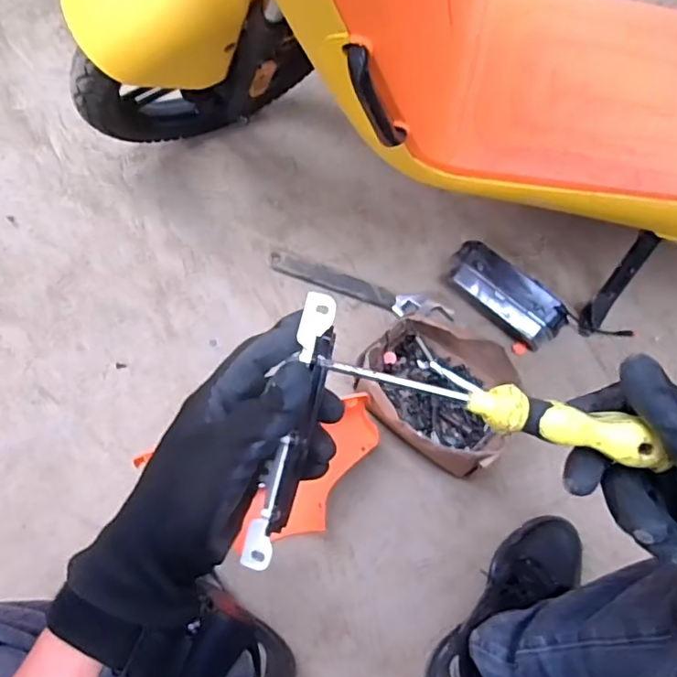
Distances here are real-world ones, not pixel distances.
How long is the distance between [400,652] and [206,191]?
0.72m

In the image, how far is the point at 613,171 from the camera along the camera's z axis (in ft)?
2.13

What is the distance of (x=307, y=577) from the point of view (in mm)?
722

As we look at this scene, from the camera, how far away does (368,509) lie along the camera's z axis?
74.9 cm

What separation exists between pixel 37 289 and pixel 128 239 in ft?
0.51

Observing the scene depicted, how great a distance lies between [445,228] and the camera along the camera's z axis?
0.91 meters

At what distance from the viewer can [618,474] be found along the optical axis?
0.32 metres

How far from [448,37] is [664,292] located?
53.6 centimetres

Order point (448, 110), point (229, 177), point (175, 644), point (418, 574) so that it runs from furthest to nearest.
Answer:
point (229, 177)
point (418, 574)
point (448, 110)
point (175, 644)

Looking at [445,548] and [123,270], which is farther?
[123,270]

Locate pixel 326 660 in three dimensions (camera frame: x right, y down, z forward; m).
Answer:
(-0.015, 0.399, 0.696)

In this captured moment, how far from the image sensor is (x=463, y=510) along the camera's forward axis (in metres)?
0.75

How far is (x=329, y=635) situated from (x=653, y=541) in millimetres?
527

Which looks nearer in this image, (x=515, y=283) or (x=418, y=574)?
(x=418, y=574)

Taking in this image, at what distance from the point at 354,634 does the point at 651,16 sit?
85.1 cm

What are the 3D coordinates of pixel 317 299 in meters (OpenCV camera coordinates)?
(-0.012, -0.021, 0.305)

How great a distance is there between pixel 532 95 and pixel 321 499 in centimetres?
56.1

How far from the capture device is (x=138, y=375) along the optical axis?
799 millimetres

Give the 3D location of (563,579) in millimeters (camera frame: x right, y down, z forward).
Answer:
(270, 290, 677)

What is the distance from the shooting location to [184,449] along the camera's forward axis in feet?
0.91

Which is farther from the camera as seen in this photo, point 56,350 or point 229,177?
point 229,177

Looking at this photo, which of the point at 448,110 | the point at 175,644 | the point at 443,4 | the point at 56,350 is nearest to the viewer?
the point at 175,644

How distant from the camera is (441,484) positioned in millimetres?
761
